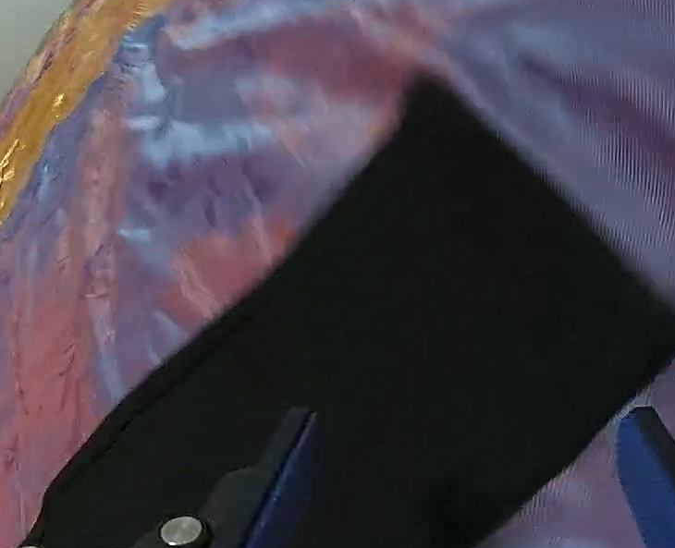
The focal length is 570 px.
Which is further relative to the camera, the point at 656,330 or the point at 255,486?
the point at 656,330

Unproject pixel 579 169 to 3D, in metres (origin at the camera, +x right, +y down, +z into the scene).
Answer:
(0.087, -0.039, 0.192)

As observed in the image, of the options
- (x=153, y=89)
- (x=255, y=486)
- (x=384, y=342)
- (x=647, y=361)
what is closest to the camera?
(x=255, y=486)

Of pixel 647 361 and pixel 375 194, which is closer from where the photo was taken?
pixel 647 361

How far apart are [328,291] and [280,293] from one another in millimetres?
32

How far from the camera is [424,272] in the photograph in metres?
0.22

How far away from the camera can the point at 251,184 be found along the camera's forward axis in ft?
1.08

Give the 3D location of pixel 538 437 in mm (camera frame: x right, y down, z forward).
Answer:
(63, 53, 169)

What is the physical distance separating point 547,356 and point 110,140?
1.603 feet

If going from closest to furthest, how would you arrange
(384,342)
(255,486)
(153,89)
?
(255,486) → (384,342) → (153,89)

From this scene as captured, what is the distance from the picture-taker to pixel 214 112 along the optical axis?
400 mm

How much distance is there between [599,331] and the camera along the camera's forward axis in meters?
0.17

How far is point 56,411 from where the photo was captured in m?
0.42

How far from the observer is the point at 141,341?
1.150 ft

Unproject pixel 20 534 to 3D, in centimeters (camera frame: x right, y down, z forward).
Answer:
(-29.9, 22.6, 41.7)

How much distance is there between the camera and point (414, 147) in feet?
0.83

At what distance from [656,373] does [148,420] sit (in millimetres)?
268

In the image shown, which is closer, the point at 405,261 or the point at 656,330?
the point at 656,330

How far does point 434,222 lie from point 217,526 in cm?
16.6

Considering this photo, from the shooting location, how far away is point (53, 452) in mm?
405

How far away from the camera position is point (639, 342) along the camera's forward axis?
15.7 centimetres

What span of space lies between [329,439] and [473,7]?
0.22m

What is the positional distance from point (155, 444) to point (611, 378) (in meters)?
0.24
